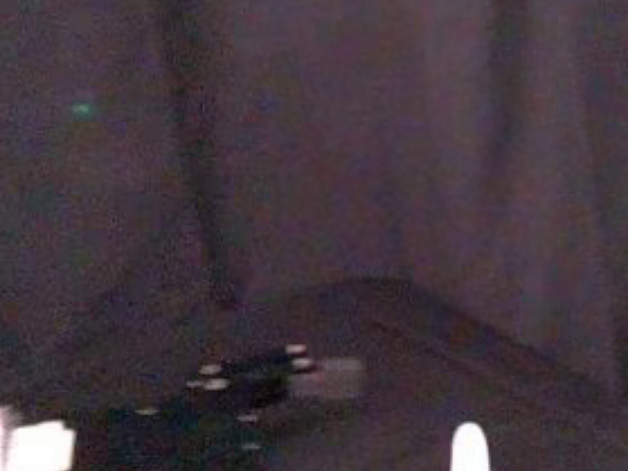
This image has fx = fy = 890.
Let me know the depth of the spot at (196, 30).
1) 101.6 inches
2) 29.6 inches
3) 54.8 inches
2
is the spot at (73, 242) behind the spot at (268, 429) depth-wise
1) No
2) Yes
2
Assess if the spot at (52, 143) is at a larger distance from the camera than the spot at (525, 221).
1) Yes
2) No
2
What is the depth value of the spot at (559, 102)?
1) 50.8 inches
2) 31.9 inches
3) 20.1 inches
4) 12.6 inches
2
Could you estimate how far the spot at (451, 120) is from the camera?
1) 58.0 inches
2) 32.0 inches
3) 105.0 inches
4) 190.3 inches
2
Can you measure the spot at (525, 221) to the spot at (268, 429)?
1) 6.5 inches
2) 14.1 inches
2
